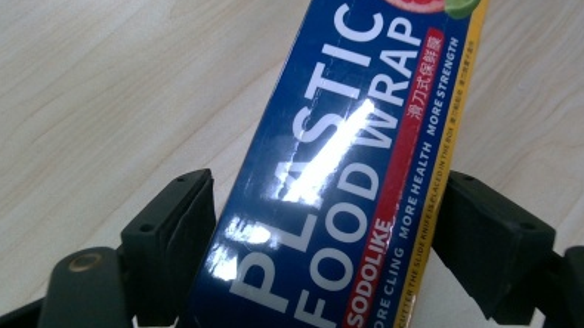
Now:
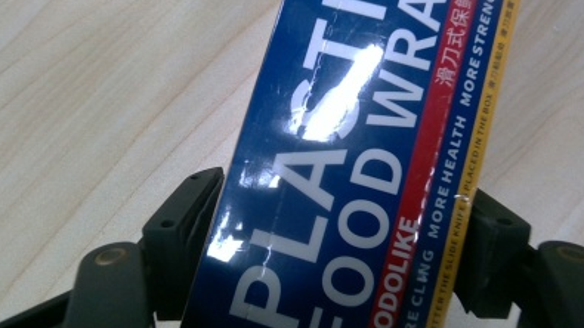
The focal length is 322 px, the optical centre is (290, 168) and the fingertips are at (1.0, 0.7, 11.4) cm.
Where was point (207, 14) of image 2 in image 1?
[229, 62]
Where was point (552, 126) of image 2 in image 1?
[523, 167]
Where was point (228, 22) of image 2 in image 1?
[246, 70]
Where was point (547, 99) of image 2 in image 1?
[518, 144]
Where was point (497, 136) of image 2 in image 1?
[477, 173]
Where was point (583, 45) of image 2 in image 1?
[543, 101]
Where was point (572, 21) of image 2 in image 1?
[533, 81]
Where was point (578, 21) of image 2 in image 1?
[538, 82]
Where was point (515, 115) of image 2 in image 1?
[491, 156]
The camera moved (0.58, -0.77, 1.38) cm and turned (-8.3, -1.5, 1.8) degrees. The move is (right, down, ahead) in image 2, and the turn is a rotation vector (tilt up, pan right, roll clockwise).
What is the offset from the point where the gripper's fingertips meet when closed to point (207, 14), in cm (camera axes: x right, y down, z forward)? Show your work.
Same point in image 1: (229, 62)
Lens distortion: small
Corrected for the turn = (229, 62) rotated by (8.3, 1.5, -1.8) degrees = (230, 10)
Parallax in x = 230 - 207 = 23 px
Pixels from centre = 230 - 290 = -60 px
Depth = (focal length * move right - pixels from centre * move ahead) / parallax = (322 * 0.58 - (-60) * 1.38) / 23 = (186.76 - (-82.8)) / 23 = 269.56 / 23 = 11.7 cm
Right of the camera = (x - centre x) * depth / focal length = (207 - 290) * 11.7 / 322 = -3.0 cm
Down from the camera = (y - centre y) * depth / focal length = (14 - 168) * 11.7 / 322 = -5.6 cm
Offset = (right, down, depth) - fingertips = (-3.0, -5.6, 11.7) - (1.0, 0.7, 11.4) = (-4.0, -6.3, 0.3) cm
If I closed now, would that point be between the fingertips? no
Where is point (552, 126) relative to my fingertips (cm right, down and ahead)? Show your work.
Same point in image 1: (523, 167)
Lens distortion: small
Corrected for the turn = (523, 167) rotated by (8.3, 1.5, -1.8) degrees = (538, 112)
Parallax in x = 538 - 552 = -14 px
Pixels from centre = 538 - 290 = 248 px
Depth = (focal length * move right - pixels from centre * move ahead) / parallax = (322 * 0.58 - 248 * 1.38) / (-14) = (186.76 - 342.24) / (-14) = -155.48 / (-14) = 11.1 cm
Right of the camera = (x - centre x) * depth / focal length = (552 - 290) * 11.1 / 322 = 9.0 cm
Down from the camera = (y - centre y) * depth / focal length = (126 - 168) * 11.1 / 322 = -1.4 cm
Offset = (right, down, depth) - fingertips = (9.0, -1.4, 11.1) - (1.0, 0.7, 11.4) = (8.0, -2.1, -0.3) cm
If I closed now, would that point be between the fingertips? no
